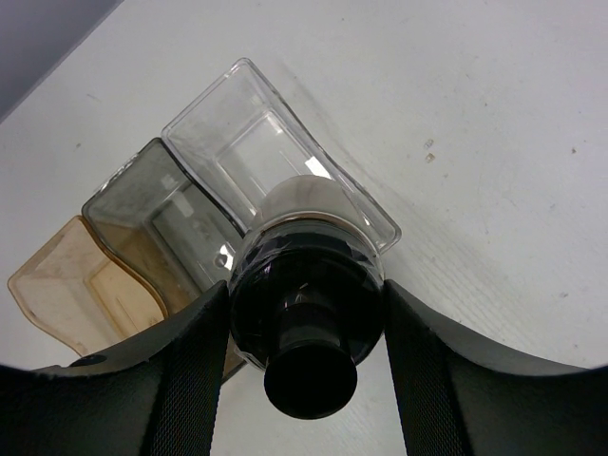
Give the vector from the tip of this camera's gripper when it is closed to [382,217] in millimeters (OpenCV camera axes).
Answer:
(55, -31, 132)

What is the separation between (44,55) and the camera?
15.09 inches

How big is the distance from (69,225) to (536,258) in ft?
1.08

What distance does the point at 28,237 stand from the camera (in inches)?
13.46

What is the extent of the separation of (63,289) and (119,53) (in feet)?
0.70

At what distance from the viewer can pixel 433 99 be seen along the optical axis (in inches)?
11.01

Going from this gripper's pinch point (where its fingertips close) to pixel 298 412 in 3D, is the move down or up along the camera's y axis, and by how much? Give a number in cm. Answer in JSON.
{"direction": "down", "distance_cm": 3.2}

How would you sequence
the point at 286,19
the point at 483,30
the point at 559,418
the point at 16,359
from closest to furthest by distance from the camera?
the point at 559,418 < the point at 483,30 < the point at 286,19 < the point at 16,359

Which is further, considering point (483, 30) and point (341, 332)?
point (483, 30)

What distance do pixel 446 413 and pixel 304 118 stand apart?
262mm

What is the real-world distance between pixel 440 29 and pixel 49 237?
0.38 m

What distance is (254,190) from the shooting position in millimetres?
303

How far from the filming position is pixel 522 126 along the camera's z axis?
10.46 inches

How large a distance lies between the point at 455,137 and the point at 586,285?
13.6 centimetres

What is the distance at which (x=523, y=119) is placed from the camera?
0.872 feet

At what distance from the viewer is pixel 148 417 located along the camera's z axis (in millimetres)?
66

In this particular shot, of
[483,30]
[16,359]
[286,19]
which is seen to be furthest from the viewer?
[16,359]

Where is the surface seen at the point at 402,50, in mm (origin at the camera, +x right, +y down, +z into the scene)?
(70, -142, 287)

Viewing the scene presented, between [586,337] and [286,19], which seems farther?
[286,19]

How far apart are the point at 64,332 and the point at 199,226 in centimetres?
12.9

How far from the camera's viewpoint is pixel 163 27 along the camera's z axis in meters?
0.33

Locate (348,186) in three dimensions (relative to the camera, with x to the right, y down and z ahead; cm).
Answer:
(2.8, -3.6, 28.8)

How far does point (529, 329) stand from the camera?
10.08 inches

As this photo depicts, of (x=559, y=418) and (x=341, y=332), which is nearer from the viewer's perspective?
(x=559, y=418)

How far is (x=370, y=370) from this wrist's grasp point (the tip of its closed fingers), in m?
0.16

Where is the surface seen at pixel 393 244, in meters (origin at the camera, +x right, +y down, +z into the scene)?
(0.061, 0.008, 0.279)

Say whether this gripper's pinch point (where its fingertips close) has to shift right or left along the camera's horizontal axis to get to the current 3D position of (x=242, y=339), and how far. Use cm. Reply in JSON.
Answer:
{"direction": "left", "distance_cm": 2.2}
